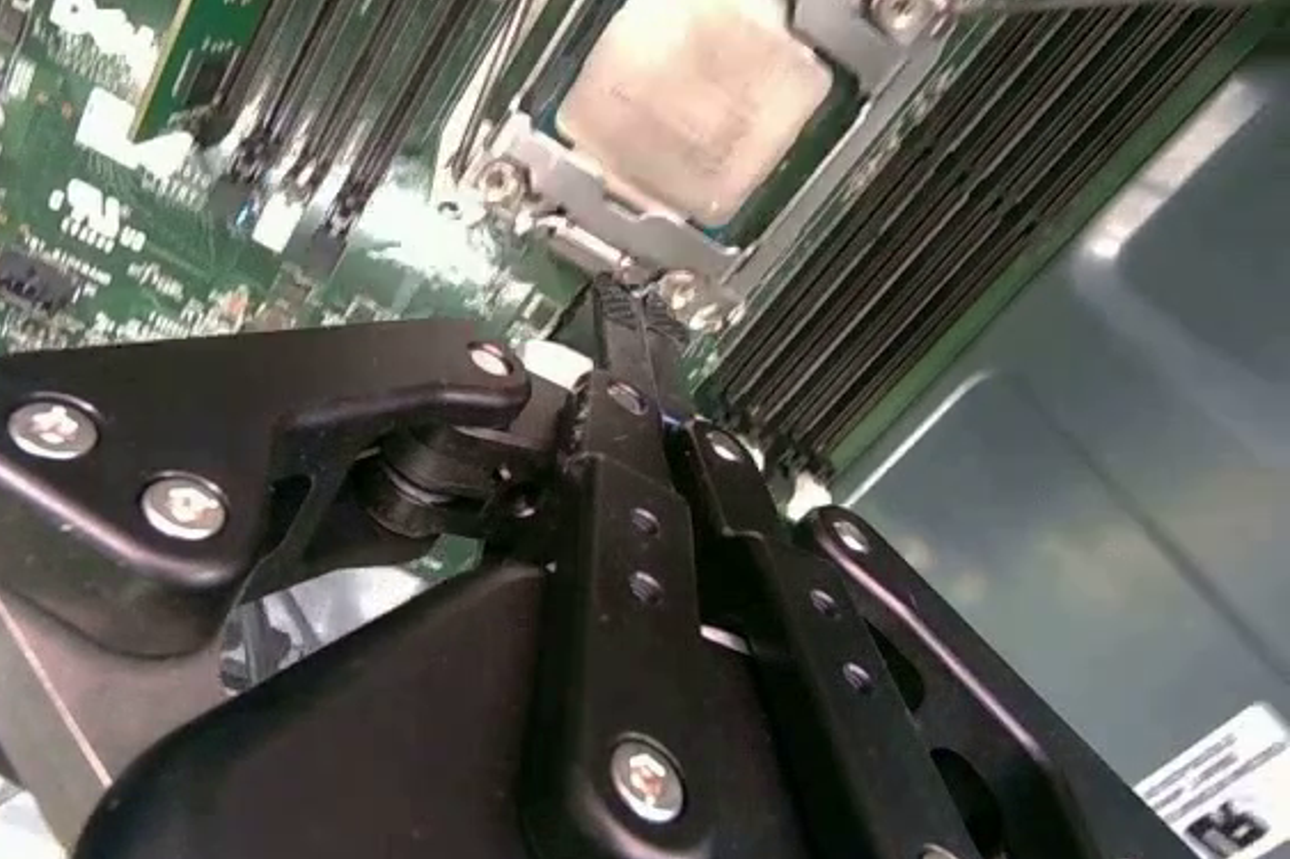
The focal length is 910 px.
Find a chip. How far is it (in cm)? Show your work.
Location: (697, 90)
Edges: (605, 28), (781, 155)
Apparent span = sqrt((781 - 605)**2 + (155 - 28)**2) = 217 px
Real span ~ 4.3 cm
Distance = focal length * real span / apparent span = 910 * 4.3 / 217 = 18.0 cm
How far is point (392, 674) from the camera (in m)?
0.07
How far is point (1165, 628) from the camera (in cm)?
14.4
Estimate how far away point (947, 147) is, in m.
0.19
